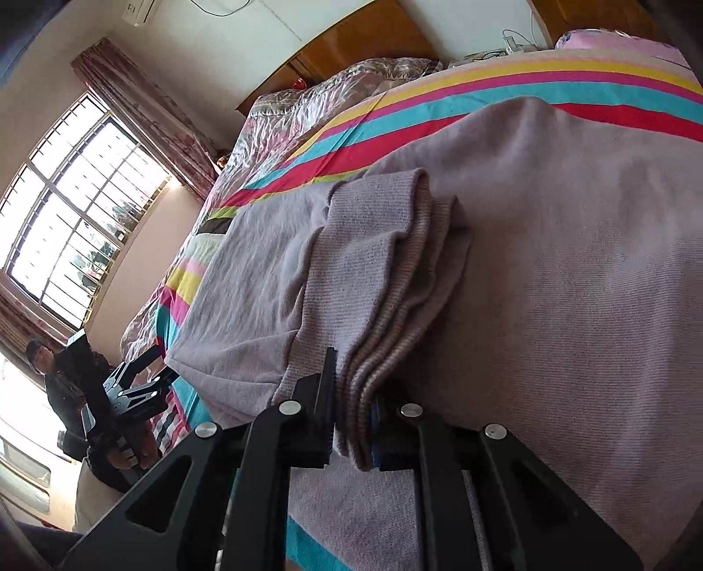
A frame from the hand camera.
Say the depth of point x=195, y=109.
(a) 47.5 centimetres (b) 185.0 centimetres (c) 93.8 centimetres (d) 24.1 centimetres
(b) 185.0 centimetres
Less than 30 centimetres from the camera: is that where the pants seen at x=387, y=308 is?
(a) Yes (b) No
(a) Yes
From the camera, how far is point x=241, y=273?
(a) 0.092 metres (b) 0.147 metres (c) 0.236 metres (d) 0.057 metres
(c) 0.236 metres
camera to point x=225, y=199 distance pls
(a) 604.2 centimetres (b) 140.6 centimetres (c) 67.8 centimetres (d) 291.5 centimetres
(b) 140.6 centimetres
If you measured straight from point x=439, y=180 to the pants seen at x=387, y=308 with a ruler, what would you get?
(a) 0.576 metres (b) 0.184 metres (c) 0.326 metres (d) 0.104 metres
(d) 0.104 metres
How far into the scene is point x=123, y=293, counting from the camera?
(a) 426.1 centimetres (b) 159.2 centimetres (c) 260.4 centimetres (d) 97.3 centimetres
(b) 159.2 centimetres
